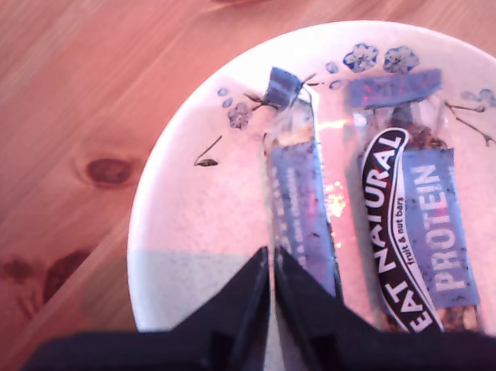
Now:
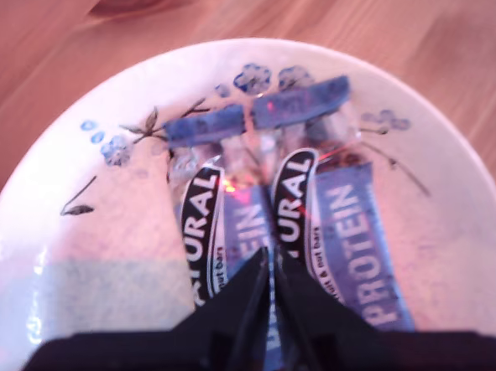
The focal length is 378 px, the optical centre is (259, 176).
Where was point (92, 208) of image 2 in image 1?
[217, 162]
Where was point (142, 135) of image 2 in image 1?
[260, 103]
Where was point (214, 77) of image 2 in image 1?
[326, 55]
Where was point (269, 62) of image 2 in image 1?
[378, 42]
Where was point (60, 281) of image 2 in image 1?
[190, 220]
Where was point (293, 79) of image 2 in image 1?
[398, 59]
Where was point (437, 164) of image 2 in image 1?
out of view
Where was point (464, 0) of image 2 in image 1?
out of view
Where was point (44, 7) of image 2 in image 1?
out of view
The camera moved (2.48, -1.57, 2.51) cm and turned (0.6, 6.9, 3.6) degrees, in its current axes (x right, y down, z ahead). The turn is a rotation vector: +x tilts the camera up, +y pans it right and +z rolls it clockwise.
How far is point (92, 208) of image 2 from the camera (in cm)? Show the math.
Match in image 1: (217, 162)
Lens distortion: small
Corrected for the turn = (217, 162) rotated by (-0.6, -6.9, -3.6) degrees = (169, 170)
Parallax in x = 169 − 92 = 77 px
Pixels from centre = 169 − 259 = -90 px
Depth = (focal length × move right − pixels from centre × move ahead) / parallax = (378 × 2.48 − (-90) × 2.51) / 77 = (937.44 − (-225.9)) / 77 = 1163.34 / 77 = 15.1 cm
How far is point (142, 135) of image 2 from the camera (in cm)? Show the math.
Match in image 1: (260, 103)
Lens distortion: small
Corrected for the turn = (260, 103) rotated by (-0.6, -6.9, -3.6) degrees = (210, 108)
Parallax in x = 210 − 142 = 68 px
Pixels from centre = 210 − 259 = -49 px
Depth = (focal length × move right − pixels from centre × move ahead) / parallax = (378 × 2.48 − (-49) × 2.51) / 68 = (937.44 − (-122.99)) / 68 = 1060.43 / 68 = 15.6 cm
